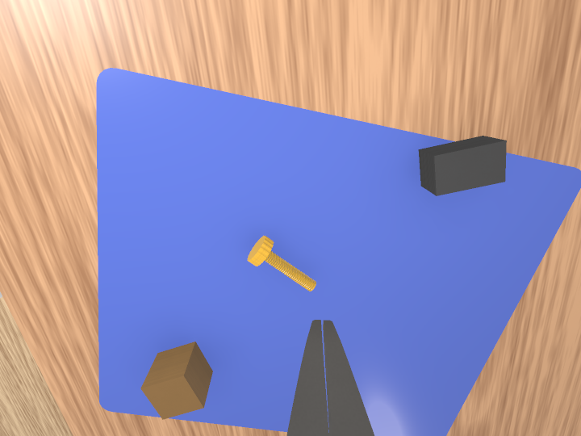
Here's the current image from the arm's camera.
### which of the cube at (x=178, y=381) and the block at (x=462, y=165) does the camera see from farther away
The cube

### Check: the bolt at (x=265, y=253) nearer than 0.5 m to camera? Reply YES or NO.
YES

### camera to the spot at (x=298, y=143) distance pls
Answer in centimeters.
18.9 cm

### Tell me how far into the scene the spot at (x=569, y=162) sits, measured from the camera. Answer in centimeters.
19.8 cm

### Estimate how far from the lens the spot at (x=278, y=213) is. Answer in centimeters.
20.4 cm

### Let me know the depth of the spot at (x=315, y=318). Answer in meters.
0.234 m

